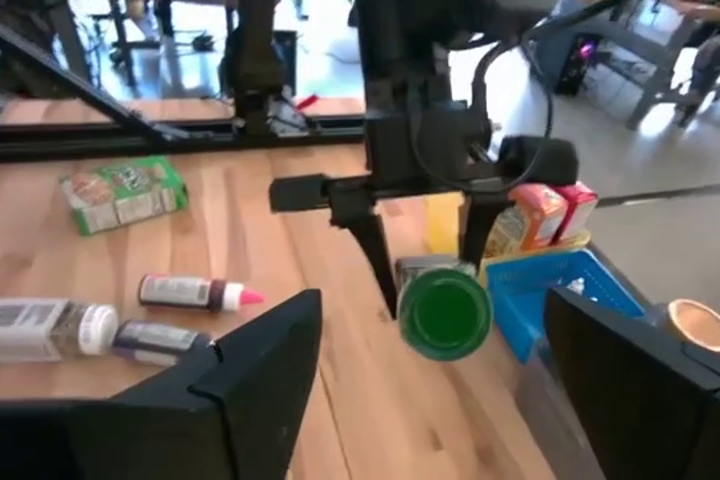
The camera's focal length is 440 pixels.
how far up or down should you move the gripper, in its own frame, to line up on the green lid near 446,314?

down: 4.9 centimeters

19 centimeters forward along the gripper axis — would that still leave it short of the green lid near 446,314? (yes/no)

no

